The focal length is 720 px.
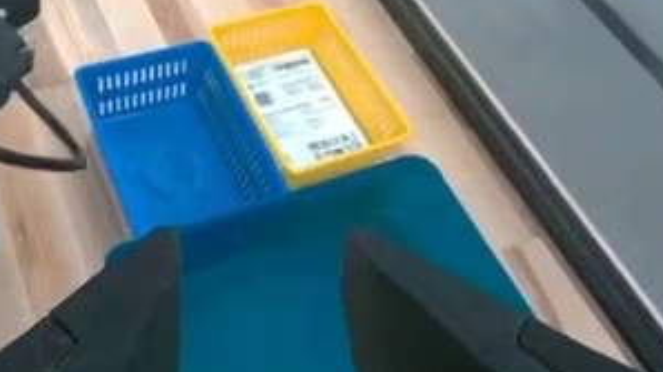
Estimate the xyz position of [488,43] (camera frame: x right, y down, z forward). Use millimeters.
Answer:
(429, -404, 2122)

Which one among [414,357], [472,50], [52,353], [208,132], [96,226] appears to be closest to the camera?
[52,353]

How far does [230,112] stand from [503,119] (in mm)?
251

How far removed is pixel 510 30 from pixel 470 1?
0.143 meters

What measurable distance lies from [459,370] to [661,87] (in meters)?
2.316

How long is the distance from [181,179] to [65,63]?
0.150 m

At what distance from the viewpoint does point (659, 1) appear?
2.431 m

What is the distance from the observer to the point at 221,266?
529 millimetres

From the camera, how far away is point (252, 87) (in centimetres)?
60.3

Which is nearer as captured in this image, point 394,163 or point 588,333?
point 394,163

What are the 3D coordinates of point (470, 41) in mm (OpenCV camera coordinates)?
(376, -407, 2096)

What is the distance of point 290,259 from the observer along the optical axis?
55.0cm

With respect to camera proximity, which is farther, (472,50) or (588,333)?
(472,50)

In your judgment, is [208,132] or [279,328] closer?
[279,328]

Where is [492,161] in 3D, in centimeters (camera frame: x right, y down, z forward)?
(13.4, -2.3, 65.9)

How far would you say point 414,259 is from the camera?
97 mm

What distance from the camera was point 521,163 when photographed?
2.118 feet

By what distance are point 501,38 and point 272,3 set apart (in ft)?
5.120

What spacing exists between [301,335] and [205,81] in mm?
212

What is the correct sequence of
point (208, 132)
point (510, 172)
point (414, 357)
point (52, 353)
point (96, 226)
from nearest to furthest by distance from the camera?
point (52, 353)
point (414, 357)
point (96, 226)
point (208, 132)
point (510, 172)

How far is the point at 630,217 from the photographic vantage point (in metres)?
1.908

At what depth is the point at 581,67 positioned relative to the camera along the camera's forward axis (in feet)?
7.091

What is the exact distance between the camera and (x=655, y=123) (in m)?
2.111
